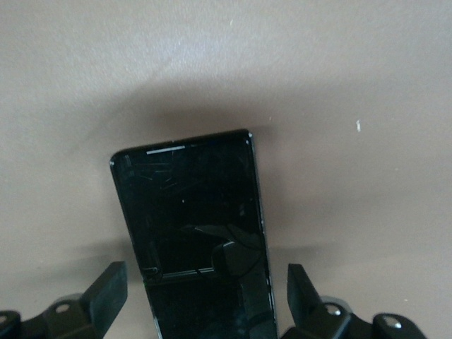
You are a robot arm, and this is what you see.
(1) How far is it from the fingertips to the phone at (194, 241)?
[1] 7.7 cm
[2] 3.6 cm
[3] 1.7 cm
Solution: 2
